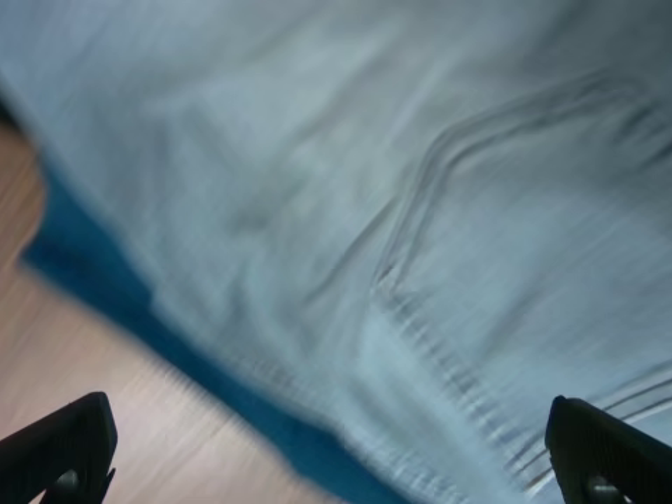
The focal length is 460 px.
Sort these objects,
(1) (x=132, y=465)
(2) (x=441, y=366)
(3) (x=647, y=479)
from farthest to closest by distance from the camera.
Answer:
(1) (x=132, y=465)
(2) (x=441, y=366)
(3) (x=647, y=479)

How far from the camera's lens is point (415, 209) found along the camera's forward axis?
17.3cm

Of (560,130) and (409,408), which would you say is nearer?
(560,130)

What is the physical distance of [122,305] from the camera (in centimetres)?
26.3

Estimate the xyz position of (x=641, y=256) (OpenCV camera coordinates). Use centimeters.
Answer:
(10.9, 0.2, 16.0)

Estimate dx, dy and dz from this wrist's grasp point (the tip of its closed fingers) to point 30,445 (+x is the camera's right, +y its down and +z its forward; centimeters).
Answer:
(-4.8, -0.5, -2.5)

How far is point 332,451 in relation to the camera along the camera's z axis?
22.6cm

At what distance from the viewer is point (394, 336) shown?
0.620 feet

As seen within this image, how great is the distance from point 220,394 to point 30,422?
145 mm

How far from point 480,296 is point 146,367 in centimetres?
19.8

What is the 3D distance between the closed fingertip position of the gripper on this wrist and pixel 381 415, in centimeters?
11.5

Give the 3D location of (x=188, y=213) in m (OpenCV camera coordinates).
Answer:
(-0.064, -0.017, 0.198)

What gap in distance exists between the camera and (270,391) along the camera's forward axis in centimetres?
23.3

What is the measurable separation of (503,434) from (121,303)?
213mm

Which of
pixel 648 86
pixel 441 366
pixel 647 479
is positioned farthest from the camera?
pixel 441 366

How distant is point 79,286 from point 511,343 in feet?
0.786

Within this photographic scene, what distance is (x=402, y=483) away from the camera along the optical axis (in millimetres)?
210

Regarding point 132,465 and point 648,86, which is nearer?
point 648,86

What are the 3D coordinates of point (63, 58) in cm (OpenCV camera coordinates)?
(-13.6, -9.7, 22.6)

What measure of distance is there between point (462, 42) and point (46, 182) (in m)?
0.247

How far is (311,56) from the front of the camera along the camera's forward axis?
0.173 m

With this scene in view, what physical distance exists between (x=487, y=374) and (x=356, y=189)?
0.092m

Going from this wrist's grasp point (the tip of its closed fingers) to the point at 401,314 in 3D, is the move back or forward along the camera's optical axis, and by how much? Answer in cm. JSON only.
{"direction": "forward", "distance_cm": 9.1}

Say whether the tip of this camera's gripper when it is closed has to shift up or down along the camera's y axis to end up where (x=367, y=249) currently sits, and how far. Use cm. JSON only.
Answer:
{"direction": "up", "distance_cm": 3.5}

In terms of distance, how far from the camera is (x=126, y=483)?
11.09 inches

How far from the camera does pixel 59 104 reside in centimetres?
23.0

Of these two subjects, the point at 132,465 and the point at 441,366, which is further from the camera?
the point at 132,465
